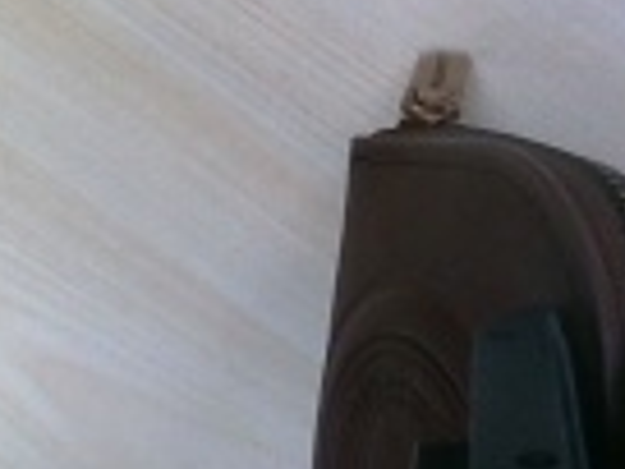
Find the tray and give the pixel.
I don't see any tray in this image.
Find the distance between the spot at pixel (x=438, y=25) and the camera. [m]
0.187m.
From where the camera stands, is the brown pouch at (x=429, y=291) or the spot at pixel (x=176, y=273) closer?
The brown pouch at (x=429, y=291).
Is the separation between the spot at pixel (x=199, y=16) and the camera under 0.3m?
Yes.
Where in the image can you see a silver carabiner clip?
The camera can't see the silver carabiner clip from here.
